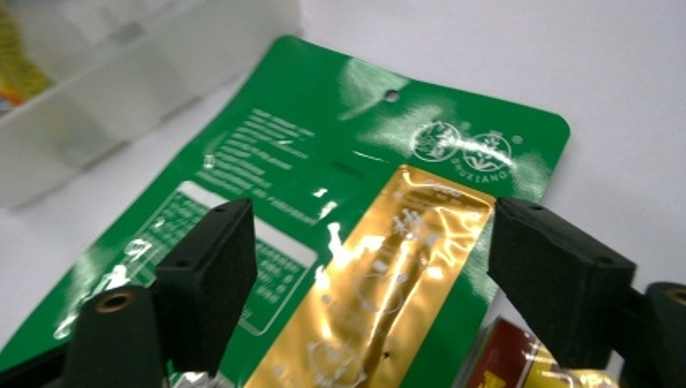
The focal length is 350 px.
shallower of the gold sachet @ (381, 283) and point (125, 154) - The gold sachet @ (381, 283).
range to point (649, 238) - 0.13 m.
proximity winner point (602, 36) vs point (670, 170) - Point (670, 170).
